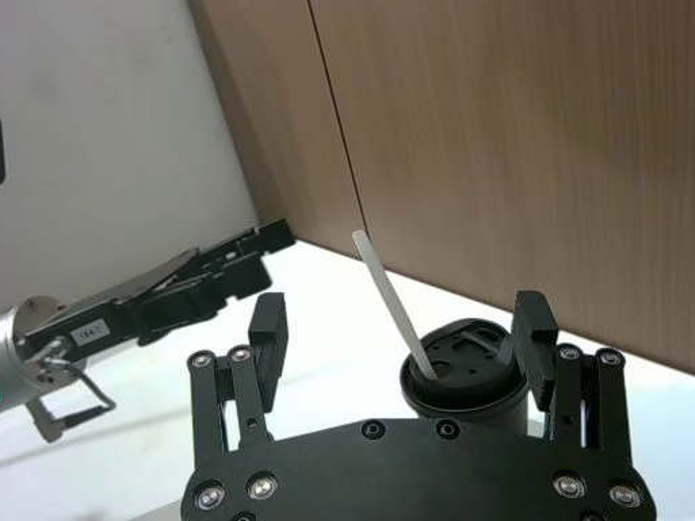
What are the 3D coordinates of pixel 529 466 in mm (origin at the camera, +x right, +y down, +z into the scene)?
(38, 43, 112)

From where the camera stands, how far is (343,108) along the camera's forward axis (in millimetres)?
661

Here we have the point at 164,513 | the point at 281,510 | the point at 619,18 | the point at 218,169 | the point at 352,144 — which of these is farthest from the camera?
the point at 218,169

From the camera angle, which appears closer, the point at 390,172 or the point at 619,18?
the point at 619,18

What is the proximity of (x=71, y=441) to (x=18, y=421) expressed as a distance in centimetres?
11.8

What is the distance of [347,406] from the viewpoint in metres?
0.523

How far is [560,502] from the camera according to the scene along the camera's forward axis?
0.345ft

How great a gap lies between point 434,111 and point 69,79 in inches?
24.40

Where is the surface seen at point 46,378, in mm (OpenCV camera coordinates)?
(-170, 67, 308)

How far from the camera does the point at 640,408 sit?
1.333 feet

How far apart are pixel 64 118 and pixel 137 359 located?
0.415m

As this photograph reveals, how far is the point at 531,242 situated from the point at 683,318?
14.3 centimetres

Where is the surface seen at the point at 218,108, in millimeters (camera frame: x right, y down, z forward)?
(-235, -279, 973)

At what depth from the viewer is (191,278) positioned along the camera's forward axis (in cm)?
29.2

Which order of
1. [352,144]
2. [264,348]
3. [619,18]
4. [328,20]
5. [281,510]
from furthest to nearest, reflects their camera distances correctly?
1. [352,144]
2. [328,20]
3. [619,18]
4. [264,348]
5. [281,510]

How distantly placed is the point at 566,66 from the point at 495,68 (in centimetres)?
7.0

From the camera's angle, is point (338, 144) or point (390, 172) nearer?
point (390, 172)

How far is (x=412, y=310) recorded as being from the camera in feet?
2.089

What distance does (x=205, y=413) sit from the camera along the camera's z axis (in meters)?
0.142

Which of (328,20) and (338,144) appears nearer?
(328,20)

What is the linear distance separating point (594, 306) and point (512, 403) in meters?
0.187

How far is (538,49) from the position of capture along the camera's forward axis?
408 mm

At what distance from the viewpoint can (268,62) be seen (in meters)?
0.764
